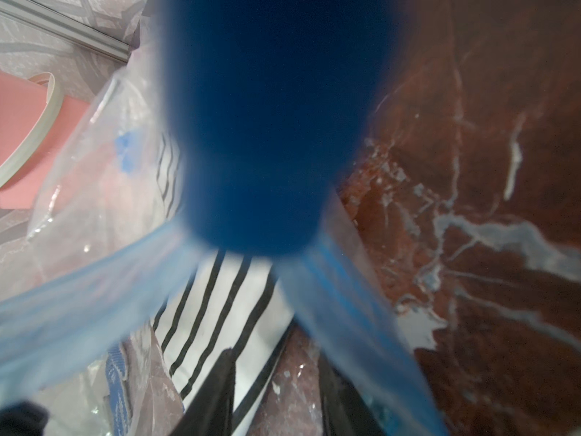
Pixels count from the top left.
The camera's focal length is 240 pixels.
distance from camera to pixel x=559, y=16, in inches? I'd estimate 2.5 inches.
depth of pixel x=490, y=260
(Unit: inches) About 2.7 inches from the camera.
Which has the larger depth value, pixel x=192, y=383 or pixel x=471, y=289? The farther one is pixel x=192, y=383.
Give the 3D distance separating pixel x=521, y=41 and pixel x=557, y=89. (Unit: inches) Around 0.6 inches, point to point.
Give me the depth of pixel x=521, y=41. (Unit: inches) 2.7 inches or so.
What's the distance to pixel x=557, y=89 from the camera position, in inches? Depth: 2.5 inches.
